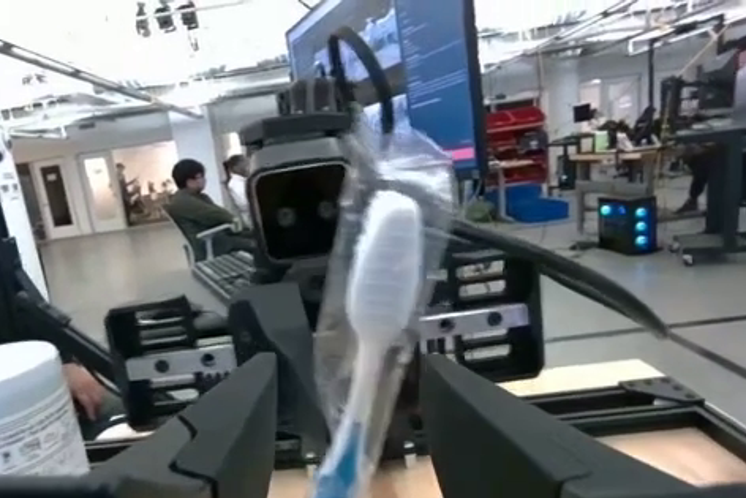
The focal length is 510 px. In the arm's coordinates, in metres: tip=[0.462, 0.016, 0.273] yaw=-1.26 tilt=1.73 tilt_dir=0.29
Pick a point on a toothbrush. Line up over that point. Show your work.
Toothbrush: at (386, 271)
Going straight down, the gripper lands at: (350, 373)
Gap right in the picture ≈ 0.010 m
Gap up in the picture ≈ -0.005 m (as if seen from straight overhead; perspective puts the point's pixel above the landing spot)
Picture right, in the arm's axes = (cos(yaw), sin(yaw)) = (cos(-1.26), sin(-1.26)) = (0.306, -0.952)
Picture up, in the arm's axes = (-sin(yaw), cos(yaw)) = (0.952, 0.306)
Move = gap right · picture right + gap up · picture up = 0.010 · (0.306, -0.952) + (-0.005) · (0.952, 0.306) = (-0.002, -0.011) m
New position = tip + move = (0.462, 0.016) + (-0.002, -0.011) = (0.460, 0.005) m
Distance to move = √((-0.002)² + (-0.011)²) = 0.011 m
Lined up already (within 0.02 m)? 0.011 < 0.02, so yes
